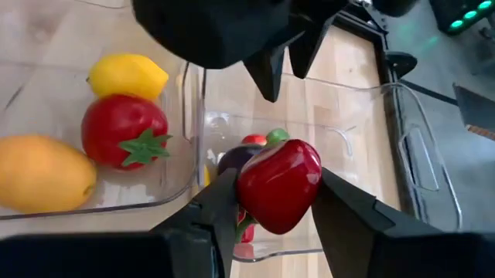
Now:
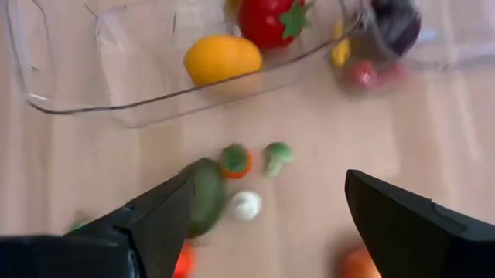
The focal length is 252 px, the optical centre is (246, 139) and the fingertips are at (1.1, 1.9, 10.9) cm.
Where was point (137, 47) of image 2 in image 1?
out of view
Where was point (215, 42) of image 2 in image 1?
[22, 147]
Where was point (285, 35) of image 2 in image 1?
[130, 161]
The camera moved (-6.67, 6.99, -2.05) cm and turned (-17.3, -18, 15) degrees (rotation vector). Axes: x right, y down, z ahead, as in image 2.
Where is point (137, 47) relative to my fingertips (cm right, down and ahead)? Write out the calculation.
Same point in image 1: out of view, so can't triangulate
Depth by eye: about 28.7 cm
Right of the camera = (x - centre x) * depth / focal length = (137 - 246) * 28.7 / 252 = -12.4 cm
Down from the camera = (y - centre y) * depth / focal length = (47 - 139) * 28.7 / 252 = -10.5 cm
From the fingertips = (right, down, depth) - fingertips = (-12.4, -10.5, 28.7) - (1.1, 1.9, 10.9) = (-13.5, -12.4, 17.8) cm
Would the fingertips close on that exact spot? no
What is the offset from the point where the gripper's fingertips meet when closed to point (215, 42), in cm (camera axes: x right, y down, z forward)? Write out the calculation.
Same point in image 1: (22, 147)
Lens distortion: small
With the camera's turn undone = (22, 147) rotated by (17.3, 18, -15) degrees = (133, 114)
Disparity in x = 133 - 215 = -82 px
Pixels from centre = 133 - 246 = -113 px
Depth = (focal length * move right - pixels from centre * move ahead) / disparity = (252 * (-6.67) - (-113) * (-2.05)) / (-82) = (-1680.84 - 231.65) / (-82) = -1912.49 / (-82) = 23.3 cm
Right of the camera = (x - centre x) * depth / focal length = (215 - 246) * 23.3 / 252 = -2.9 cm
Down from the camera = (y - centre y) * depth / focal length = (42 - 139) * 23.3 / 252 = -9.0 cm
From the fingertips = (right, down, depth) - fingertips = (-2.9, -9.0, 23.3) - (1.1, 1.9, 10.9) = (-4.0, -10.9, 12.4) cm
Would the fingertips close on that exact spot? no
